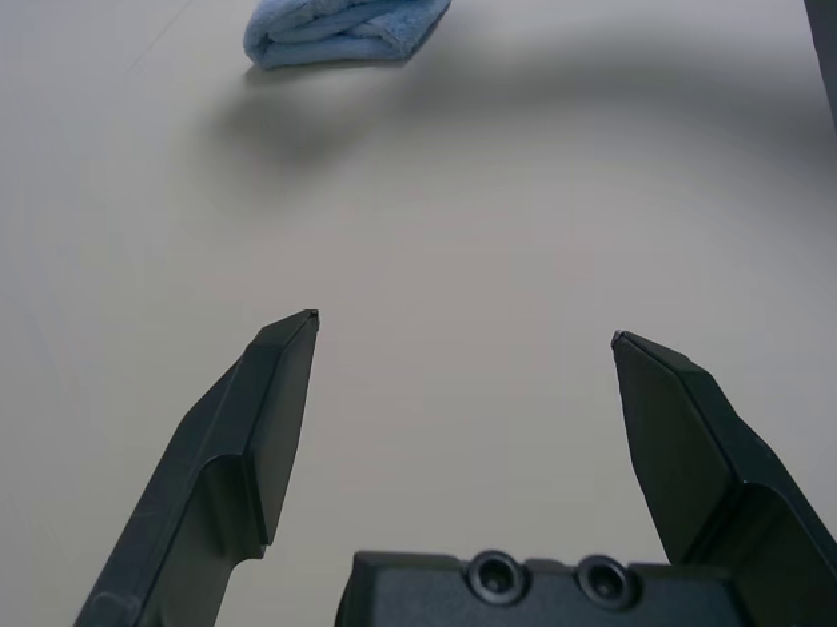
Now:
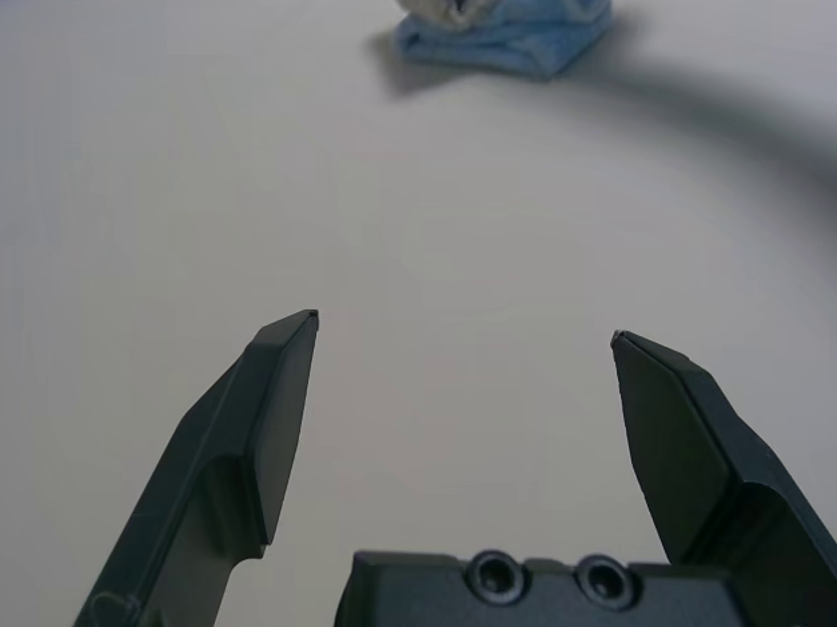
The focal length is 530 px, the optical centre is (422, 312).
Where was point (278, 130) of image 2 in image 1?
[141, 163]
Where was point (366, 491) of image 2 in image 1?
[301, 512]
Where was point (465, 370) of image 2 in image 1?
[376, 365]
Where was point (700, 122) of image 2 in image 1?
[553, 73]
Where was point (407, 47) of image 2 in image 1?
[263, 53]
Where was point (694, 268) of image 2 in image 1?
[573, 215]
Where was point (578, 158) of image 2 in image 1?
[447, 130]
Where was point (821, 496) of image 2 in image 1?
hidden
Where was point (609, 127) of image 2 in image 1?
[471, 94]
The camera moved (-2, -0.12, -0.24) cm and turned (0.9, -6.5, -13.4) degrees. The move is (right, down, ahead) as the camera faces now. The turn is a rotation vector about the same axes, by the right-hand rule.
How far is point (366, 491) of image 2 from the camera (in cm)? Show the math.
In image 1: (301, 512)
Lens distortion: small
Corrected for the turn = (301, 512) rotated by (-0.9, 6.5, 13.4) degrees = (319, 491)
Parallax in x = 319 - 366 = -47 px
Pixels from centre = 319 - 422 = -103 px
Depth = (focal length · move right - pixels from centre · move ahead) / parallax = (530 · (-2) - (-103) · (-0.24)) / (-47) = (-1060 - 24.72) / (-47) = -1084.72 / (-47) = 23.1 cm
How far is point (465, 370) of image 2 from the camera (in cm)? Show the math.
In image 1: (376, 365)
Lens distortion: small
Corrected for the turn = (376, 365) rotated by (-0.9, 6.5, 13.4) degrees = (424, 368)
Parallax in x = 424 - 465 = -41 px
Pixels from centre = 424 - 422 = 2 px
Depth = (focal length · move right - pixels from centre · move ahead) / parallax = (530 · (-2) - 2 · (-0.24)) / (-41) = (-1060 - (-0.48)) / (-41) = -1059.52 / (-41) = 25.8 cm
